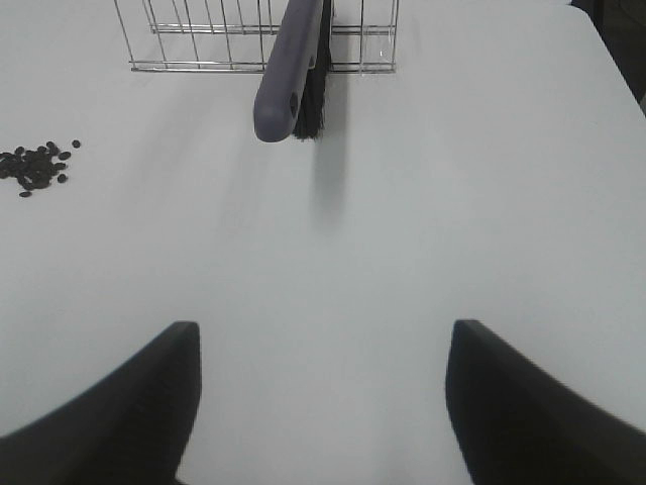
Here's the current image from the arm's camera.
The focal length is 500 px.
axial distance tip to the dustpan handle - 252 mm
vertical fingertip jog to the dustpan handle in wrist frame - up by 25 mm
side shift to align with the dustpan handle - left by 26 mm
